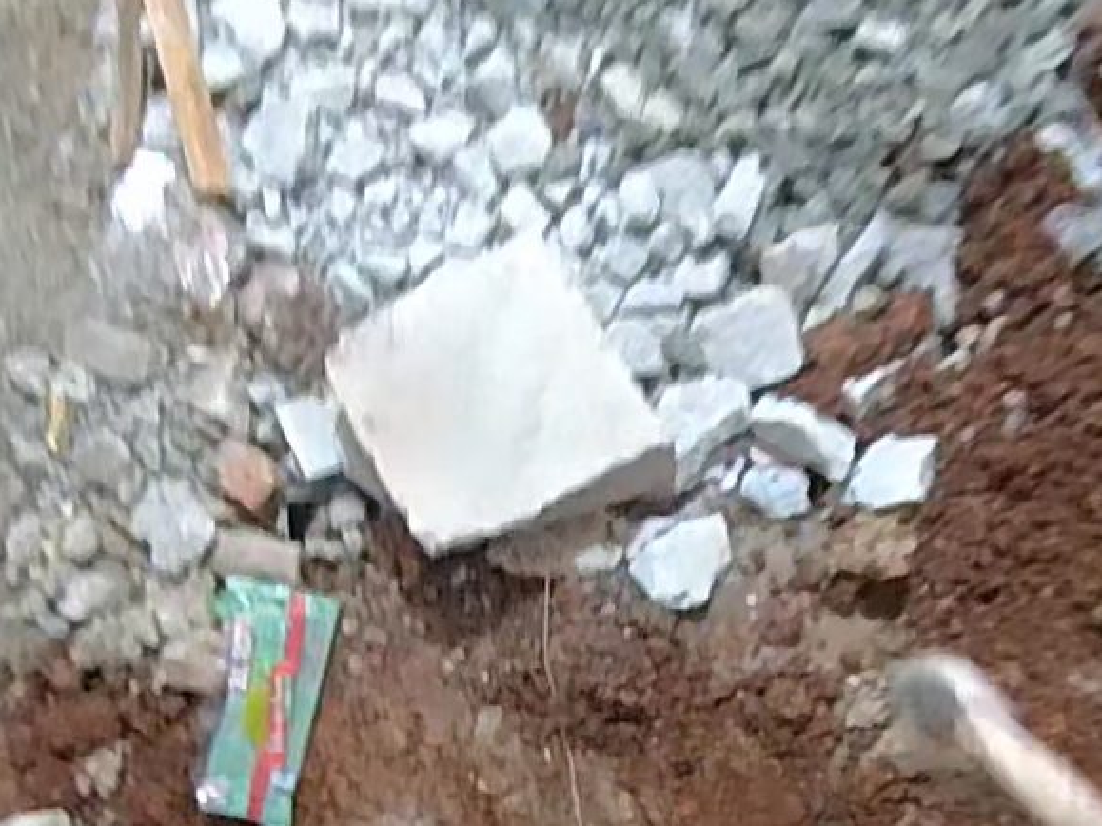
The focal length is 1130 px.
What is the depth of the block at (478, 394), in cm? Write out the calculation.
Endpoints: (449, 260), (583, 515)
Actual size ≈ 22.1 cm
Apparent size = √((583 − 449)² + (515 − 260)²) = 288 px
Depth = focal length × actual size ÷ apparent size = 1130 × 22.1 ÷ 288 = 86.7 cm
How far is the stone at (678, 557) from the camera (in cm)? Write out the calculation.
Endpoints: (625, 557), (732, 557)
Actual size ≈ 8.3 cm
Apparent size = 732 − 625 = 107 px
Depth = focal length × actual size ÷ apparent size = 1130 × 8.3 ÷ 107 = 87.7 cm
